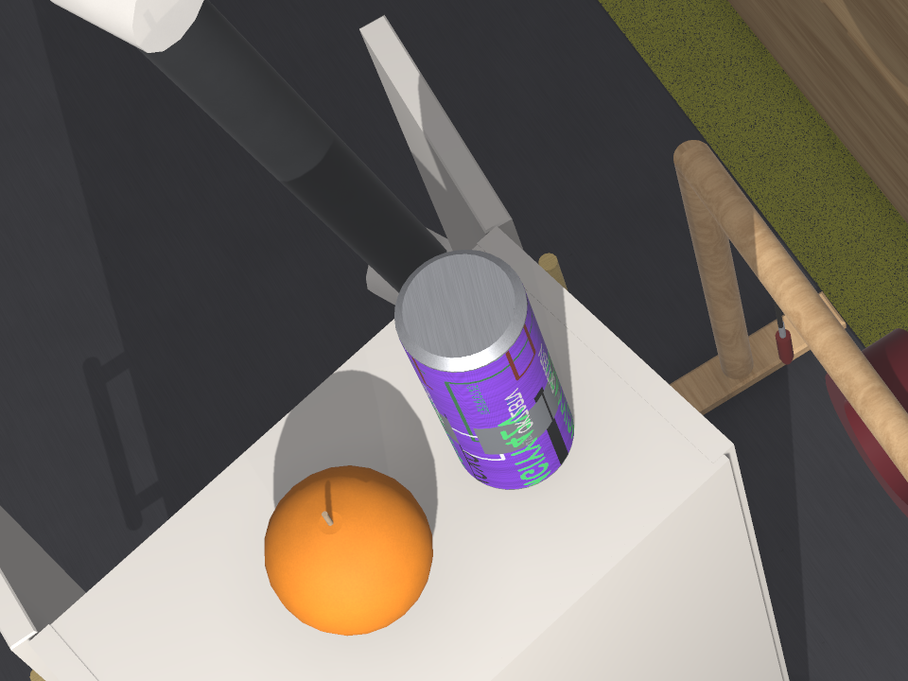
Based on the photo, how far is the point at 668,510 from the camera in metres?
1.063

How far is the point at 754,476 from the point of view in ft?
5.639

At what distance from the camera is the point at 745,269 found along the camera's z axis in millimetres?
1786

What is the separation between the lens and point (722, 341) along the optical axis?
168.6 centimetres

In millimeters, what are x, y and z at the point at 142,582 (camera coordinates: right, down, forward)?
(-137, 106, 1096)

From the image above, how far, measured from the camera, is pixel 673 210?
1.817 meters

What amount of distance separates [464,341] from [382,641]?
16.5cm

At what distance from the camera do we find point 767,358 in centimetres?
174.1

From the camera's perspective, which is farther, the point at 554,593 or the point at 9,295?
the point at 9,295

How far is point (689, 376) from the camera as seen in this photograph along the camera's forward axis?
174.6 centimetres

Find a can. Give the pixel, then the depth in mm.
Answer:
(485, 368), 966 mm

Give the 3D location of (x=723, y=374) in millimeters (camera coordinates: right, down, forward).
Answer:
(188, 24, 1742)

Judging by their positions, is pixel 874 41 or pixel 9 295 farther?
pixel 874 41

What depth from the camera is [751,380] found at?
5.704ft

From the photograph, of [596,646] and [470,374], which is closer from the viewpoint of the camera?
[470,374]

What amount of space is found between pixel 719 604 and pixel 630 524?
0.473 ft

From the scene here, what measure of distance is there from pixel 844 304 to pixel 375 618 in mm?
1823

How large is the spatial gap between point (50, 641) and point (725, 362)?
733mm
